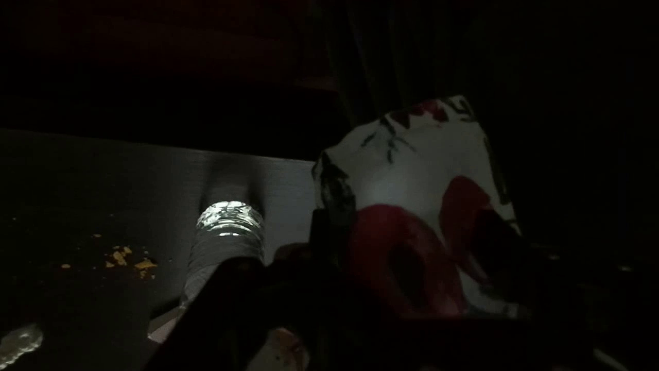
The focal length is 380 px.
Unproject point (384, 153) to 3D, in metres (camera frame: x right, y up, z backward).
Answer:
(0.022, 0.014, -0.156)

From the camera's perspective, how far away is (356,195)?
145 millimetres

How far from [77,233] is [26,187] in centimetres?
5.9

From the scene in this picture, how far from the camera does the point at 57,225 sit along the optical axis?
0.34 metres

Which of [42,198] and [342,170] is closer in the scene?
[342,170]

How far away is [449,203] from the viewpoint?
0.15 metres

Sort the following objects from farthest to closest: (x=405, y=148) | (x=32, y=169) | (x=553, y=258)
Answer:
(x=32, y=169) > (x=405, y=148) > (x=553, y=258)

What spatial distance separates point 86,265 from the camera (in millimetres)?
371

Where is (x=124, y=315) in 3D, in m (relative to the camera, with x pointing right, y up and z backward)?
(-0.233, -0.145, -0.427)

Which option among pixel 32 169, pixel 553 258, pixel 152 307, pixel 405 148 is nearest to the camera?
pixel 553 258

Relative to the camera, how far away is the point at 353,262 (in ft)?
0.43

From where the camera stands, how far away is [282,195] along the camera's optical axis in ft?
1.14

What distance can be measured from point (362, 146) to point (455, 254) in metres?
0.06

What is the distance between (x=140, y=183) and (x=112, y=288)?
150mm

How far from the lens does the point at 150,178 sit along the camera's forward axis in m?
0.32

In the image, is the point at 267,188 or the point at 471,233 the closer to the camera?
the point at 471,233

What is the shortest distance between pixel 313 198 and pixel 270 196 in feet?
0.13

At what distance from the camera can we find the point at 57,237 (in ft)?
1.13

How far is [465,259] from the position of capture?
14.8 centimetres

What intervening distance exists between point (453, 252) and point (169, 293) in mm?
360

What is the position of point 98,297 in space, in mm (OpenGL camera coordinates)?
(-248, -117, -403)

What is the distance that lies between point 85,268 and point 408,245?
0.36 meters

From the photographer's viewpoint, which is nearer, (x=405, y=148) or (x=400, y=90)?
(x=405, y=148)
